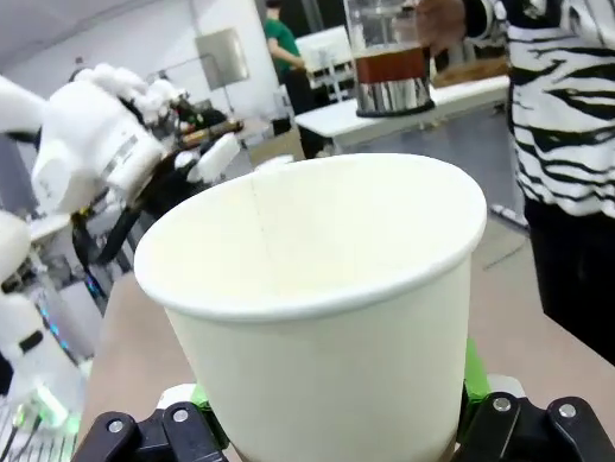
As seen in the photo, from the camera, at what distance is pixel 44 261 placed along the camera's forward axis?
6.954 ft

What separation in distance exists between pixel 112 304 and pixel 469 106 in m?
1.513

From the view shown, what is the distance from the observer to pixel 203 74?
19.181 ft

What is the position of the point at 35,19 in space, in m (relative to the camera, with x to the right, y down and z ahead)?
(-3.088, -2.388, 3.776)

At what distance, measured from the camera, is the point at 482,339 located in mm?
451

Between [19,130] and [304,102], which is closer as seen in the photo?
[19,130]

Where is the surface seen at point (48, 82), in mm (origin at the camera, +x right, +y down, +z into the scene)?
(-3794, -2168, 5263)

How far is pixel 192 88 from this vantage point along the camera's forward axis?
5.880m

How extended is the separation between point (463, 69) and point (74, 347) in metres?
2.595

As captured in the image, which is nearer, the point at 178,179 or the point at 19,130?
the point at 178,179

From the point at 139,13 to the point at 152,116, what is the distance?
4350 mm

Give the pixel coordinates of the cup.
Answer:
(316,333)

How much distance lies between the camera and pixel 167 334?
653mm

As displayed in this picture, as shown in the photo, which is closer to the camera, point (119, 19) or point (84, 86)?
point (84, 86)

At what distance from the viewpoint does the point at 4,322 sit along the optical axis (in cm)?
63.6

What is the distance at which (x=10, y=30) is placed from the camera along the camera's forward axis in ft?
11.885

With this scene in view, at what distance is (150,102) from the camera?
2.154 m

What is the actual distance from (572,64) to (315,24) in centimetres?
638.7
